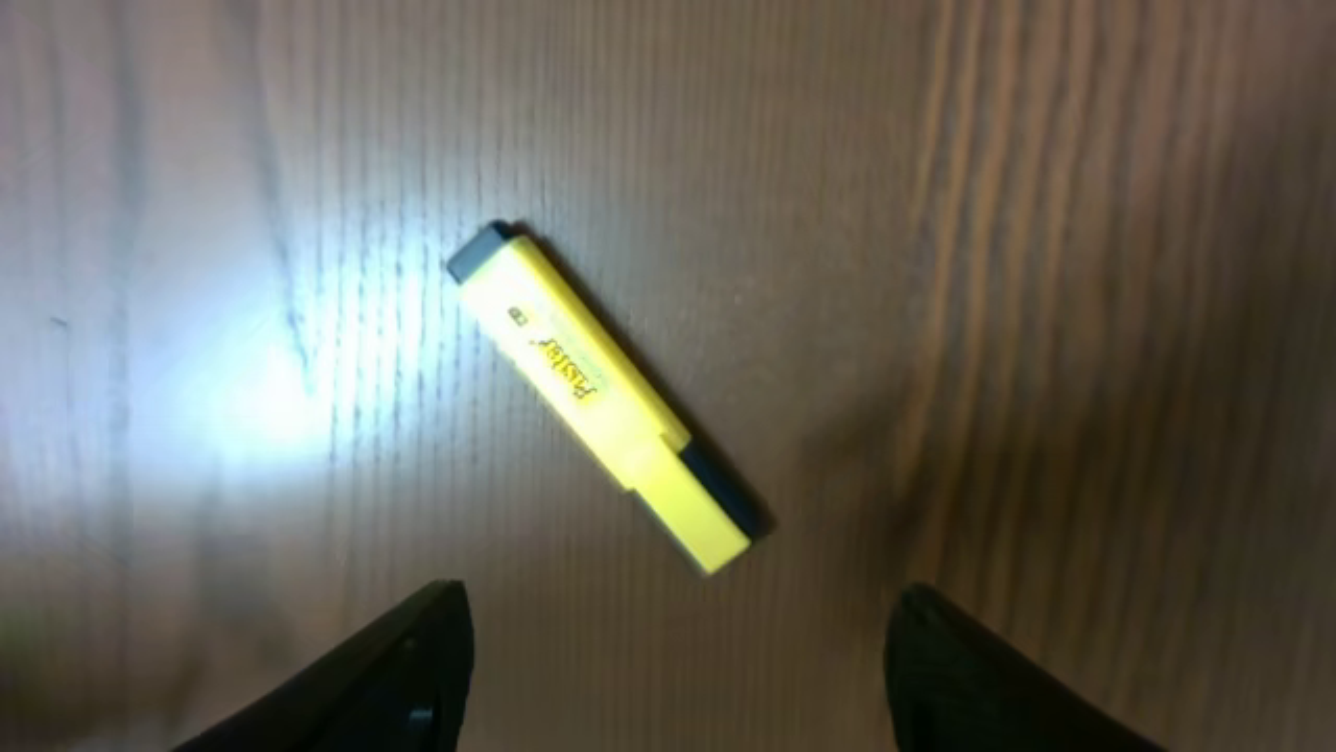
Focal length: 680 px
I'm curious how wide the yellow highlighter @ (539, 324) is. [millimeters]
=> 25 millimeters
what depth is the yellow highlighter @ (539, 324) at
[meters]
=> 0.188 meters
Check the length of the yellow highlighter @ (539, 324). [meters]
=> 0.115 meters
